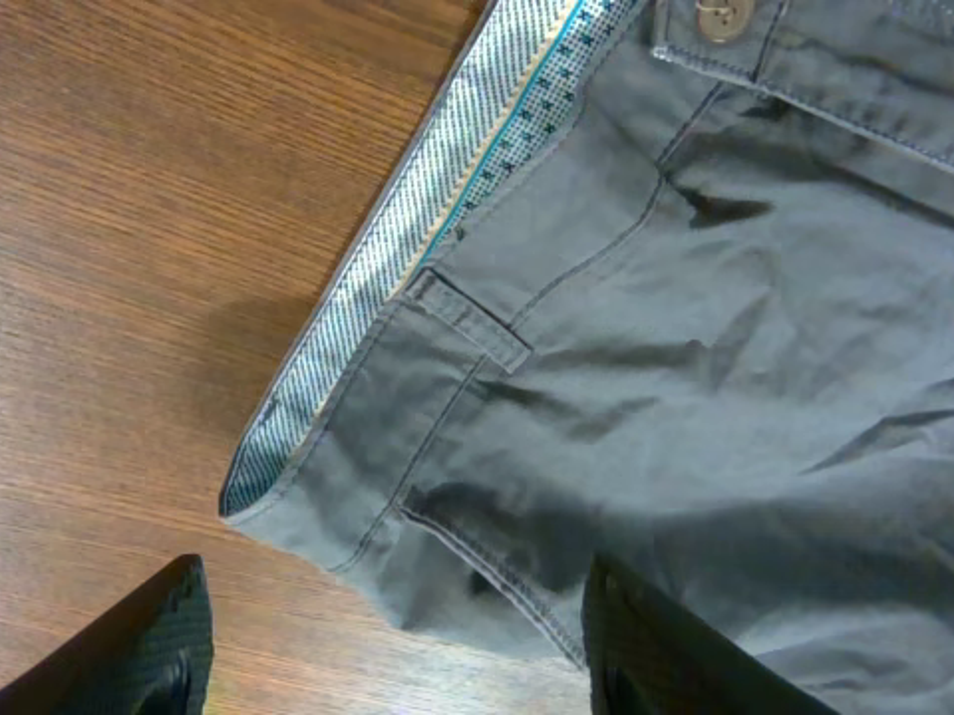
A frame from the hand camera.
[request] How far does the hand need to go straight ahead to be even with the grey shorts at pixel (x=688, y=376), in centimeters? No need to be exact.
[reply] Around 12 centimetres to go.
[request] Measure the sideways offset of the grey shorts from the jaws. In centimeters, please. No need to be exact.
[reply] About 10 centimetres to the right, I think.
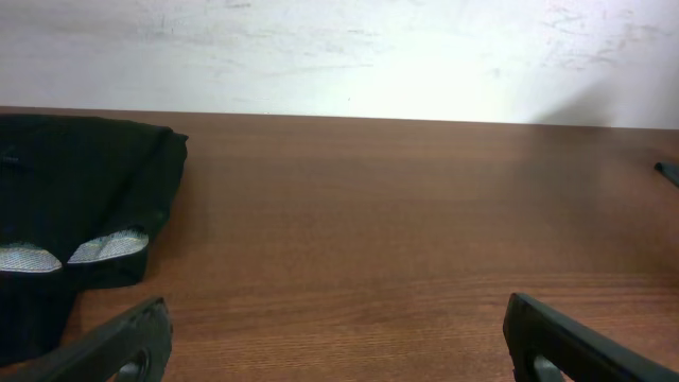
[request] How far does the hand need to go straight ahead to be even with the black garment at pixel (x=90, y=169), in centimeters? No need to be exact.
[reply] Around 22 centimetres to go.
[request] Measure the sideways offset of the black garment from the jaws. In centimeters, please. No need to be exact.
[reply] About 23 centimetres to the left, I think.
